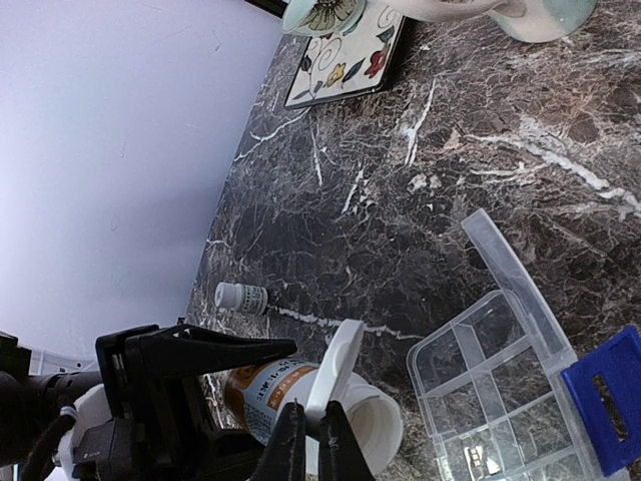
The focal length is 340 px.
Looking at this photo, is the spot at x=155, y=85 farther from the camera than the small white bottle at x=240, y=298?
Answer:
Yep
camera to the spot at x=557, y=256 distance pls
No need to be exact.
Answer:
Roughly 5 in
So how far is the small white bottle at x=240, y=298 from the spot at x=177, y=290? No need to be exact.
Answer:
Roughly 16 in
Looking at this photo, what's the depth of the spot at x=549, y=280? No need to be exact.
Answer:
Roughly 5 in
Next, the distance between the spot at x=312, y=379 and the spot at x=425, y=440. No need to be exact.
Answer:
Roughly 3 in
